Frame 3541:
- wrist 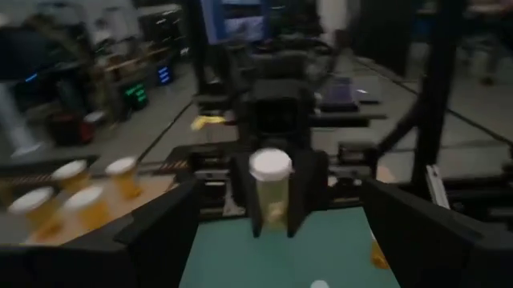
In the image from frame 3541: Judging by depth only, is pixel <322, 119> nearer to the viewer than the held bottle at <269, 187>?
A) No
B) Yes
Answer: A
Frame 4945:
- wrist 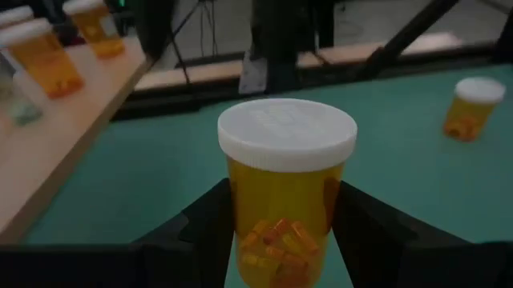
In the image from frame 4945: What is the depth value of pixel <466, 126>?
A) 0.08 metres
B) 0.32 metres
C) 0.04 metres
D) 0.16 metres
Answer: B
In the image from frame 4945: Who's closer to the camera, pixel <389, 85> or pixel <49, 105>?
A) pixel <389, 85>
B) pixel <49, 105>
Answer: B
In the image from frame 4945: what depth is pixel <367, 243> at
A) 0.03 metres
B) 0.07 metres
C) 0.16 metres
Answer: B
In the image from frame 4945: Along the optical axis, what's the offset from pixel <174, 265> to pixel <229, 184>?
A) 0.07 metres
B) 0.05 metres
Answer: B
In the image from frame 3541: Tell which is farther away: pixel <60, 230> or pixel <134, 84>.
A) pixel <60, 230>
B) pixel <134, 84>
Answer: B
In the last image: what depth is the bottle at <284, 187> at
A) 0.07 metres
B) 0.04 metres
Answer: A
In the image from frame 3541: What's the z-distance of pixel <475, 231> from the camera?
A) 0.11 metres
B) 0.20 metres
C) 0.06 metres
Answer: C
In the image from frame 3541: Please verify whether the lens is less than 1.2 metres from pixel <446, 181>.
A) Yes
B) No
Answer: A
